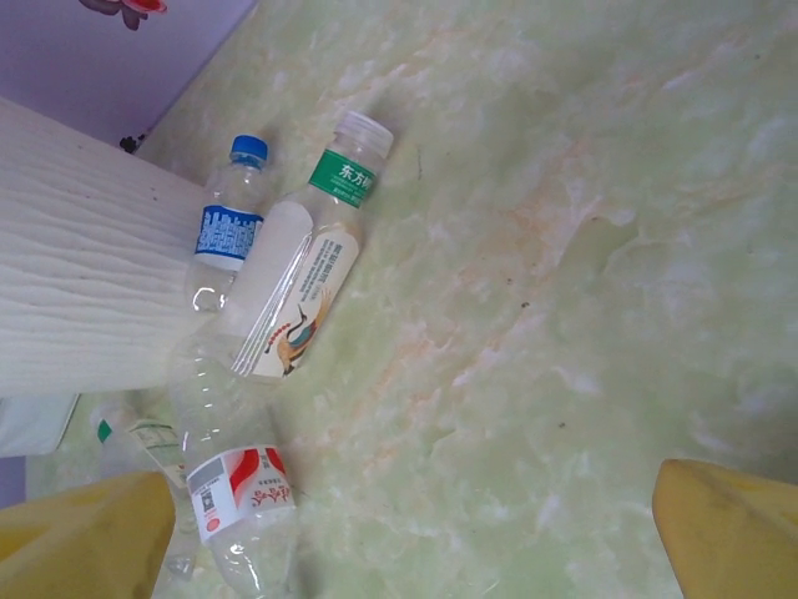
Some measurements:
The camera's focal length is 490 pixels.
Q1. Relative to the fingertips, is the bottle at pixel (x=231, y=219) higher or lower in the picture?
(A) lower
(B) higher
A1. (B) higher

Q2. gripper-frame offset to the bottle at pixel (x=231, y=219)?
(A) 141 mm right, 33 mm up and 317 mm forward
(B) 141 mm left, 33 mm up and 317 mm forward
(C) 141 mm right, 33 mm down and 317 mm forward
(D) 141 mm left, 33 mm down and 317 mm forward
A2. (D) 141 mm left, 33 mm down and 317 mm forward

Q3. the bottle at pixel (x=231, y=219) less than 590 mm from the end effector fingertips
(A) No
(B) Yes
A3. (B) Yes

